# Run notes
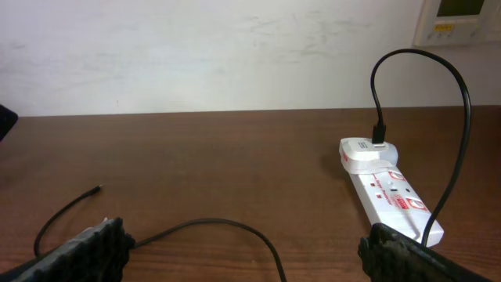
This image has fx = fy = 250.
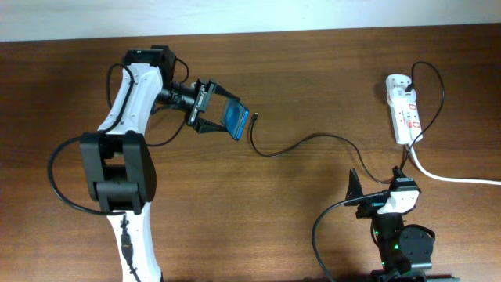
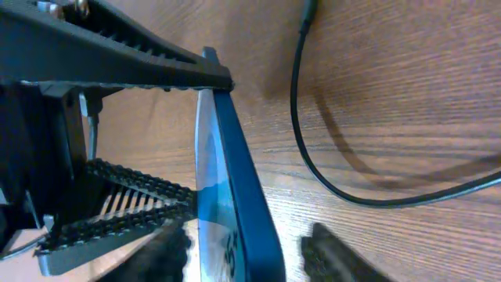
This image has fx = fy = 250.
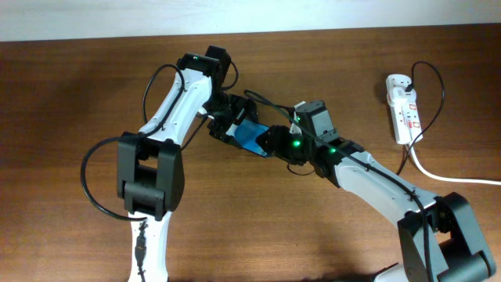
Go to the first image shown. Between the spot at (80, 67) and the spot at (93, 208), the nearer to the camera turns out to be the spot at (93, 208).
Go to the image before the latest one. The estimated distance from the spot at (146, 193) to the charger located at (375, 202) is 13.1 cm.
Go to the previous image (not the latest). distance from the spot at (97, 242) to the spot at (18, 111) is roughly 6.7 cm
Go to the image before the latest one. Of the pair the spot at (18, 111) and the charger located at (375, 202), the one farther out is the charger located at (375, 202).
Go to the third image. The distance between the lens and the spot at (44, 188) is 12.5 cm.
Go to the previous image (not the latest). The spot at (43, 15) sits 6.9 cm from the camera.
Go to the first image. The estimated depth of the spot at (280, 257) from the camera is 27.4 cm.
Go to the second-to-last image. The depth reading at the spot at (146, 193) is 15.0 cm.
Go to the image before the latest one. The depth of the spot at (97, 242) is 12.0 cm.
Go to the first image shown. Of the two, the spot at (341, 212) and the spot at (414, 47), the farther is the spot at (414, 47).
